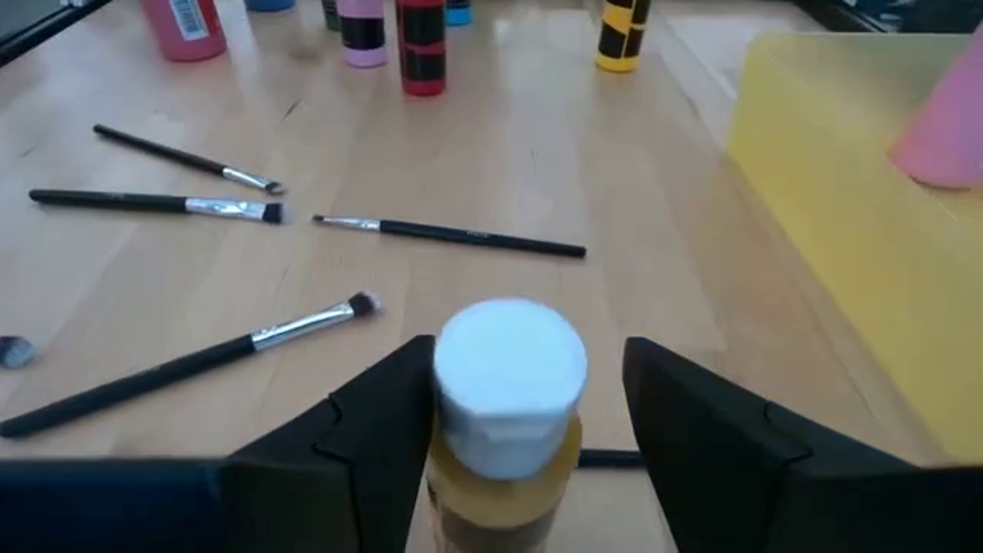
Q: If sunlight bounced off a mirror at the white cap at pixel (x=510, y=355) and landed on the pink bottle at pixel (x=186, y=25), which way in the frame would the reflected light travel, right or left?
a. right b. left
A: b
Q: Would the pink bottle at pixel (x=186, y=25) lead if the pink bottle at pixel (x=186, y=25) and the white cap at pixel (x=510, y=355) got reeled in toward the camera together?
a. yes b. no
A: b
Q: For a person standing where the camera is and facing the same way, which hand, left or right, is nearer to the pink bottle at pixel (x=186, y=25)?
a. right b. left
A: b
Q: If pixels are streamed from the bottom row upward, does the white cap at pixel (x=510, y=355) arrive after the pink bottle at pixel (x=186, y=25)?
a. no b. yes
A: a
